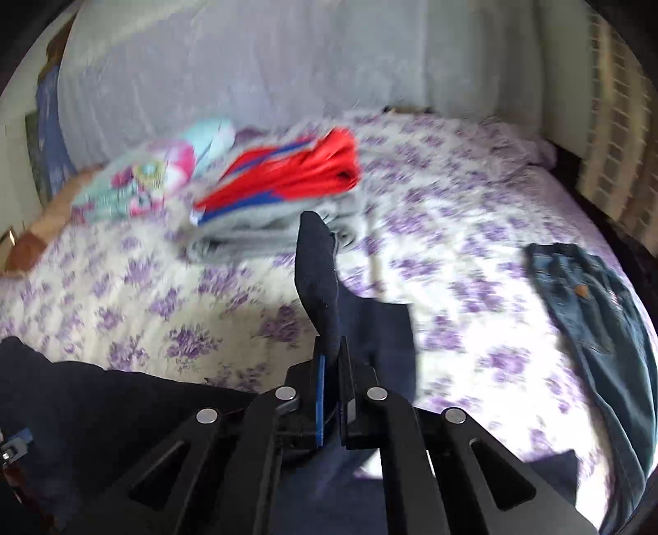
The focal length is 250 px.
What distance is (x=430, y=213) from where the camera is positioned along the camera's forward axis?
38.7 centimetres

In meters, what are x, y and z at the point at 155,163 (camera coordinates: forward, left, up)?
(0.419, 0.389, 0.259)

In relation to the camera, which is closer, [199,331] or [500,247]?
[199,331]

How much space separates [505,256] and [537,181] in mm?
397

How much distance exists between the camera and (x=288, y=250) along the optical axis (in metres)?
0.317

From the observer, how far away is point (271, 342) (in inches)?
9.04

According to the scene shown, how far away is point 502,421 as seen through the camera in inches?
6.06

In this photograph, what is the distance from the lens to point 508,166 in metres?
0.503

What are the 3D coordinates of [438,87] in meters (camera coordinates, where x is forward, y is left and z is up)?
(0.507, -0.300, 0.540)

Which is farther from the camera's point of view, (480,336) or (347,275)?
(347,275)

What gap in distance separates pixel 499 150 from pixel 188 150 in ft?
2.702

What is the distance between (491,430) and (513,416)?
26 mm

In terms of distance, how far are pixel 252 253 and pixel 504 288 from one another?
0.328m

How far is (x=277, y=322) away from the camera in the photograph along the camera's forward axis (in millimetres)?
247

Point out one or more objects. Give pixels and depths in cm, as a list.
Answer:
- navy pants (317, 268): 13.8 cm

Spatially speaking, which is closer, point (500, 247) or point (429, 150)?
point (500, 247)

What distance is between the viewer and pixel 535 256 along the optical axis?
0.291 m

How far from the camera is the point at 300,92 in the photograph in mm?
589
